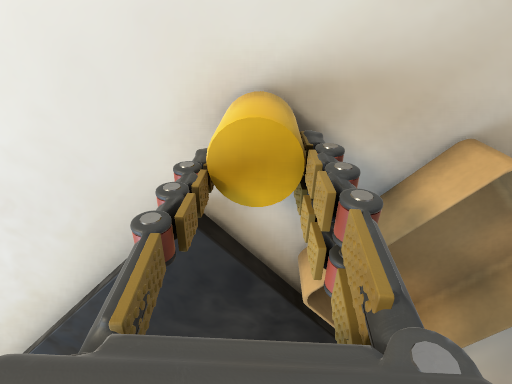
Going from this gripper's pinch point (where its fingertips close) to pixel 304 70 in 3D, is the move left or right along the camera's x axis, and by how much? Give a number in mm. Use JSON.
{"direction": "right", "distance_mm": 30}

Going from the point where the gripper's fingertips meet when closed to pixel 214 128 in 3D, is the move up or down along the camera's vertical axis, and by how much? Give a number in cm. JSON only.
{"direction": "up", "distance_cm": 3.6}

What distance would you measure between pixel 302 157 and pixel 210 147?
0.152 feet

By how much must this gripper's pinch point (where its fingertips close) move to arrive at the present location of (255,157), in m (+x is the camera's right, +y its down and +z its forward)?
(-0.001, -0.009, -0.020)

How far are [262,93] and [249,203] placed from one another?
74mm

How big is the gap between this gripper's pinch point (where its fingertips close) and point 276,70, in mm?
73

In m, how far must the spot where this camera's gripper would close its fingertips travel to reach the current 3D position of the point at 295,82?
0.071

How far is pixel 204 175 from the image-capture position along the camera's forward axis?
0.149 meters

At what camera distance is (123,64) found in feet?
0.620

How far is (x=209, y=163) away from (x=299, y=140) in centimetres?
4.7

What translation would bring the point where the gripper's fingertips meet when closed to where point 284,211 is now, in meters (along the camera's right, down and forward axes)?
(0.023, 0.024, 0.069)

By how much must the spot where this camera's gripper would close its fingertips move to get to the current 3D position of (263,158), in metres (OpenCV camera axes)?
(0.003, -0.008, -0.020)

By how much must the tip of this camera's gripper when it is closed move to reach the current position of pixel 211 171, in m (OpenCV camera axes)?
(-0.024, -0.002, -0.015)

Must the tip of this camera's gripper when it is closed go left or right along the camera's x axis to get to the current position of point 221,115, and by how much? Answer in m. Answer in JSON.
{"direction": "left", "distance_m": 0.024}

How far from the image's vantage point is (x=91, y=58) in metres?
0.188

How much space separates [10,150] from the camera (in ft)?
0.725

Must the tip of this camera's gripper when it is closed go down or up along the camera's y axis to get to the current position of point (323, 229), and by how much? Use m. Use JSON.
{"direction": "down", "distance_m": 0.023}

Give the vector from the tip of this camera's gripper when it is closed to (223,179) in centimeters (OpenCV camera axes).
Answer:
(-1.8, 0.2, -1.3)

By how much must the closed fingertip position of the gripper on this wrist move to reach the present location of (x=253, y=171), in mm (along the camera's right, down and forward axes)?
(-2, -2, -16)

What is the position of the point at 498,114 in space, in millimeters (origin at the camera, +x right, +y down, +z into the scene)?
(161, -52, 195)
